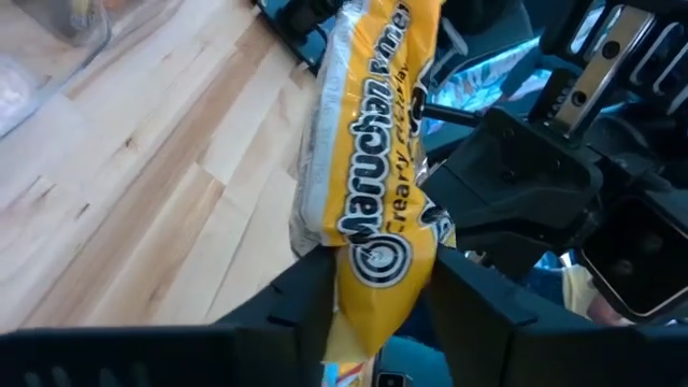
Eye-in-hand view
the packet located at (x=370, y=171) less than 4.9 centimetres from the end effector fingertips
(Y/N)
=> Y.
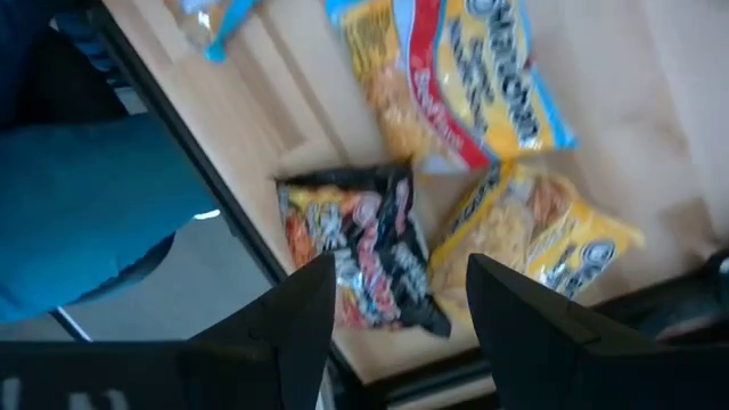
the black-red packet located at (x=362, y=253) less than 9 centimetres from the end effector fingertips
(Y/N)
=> N.
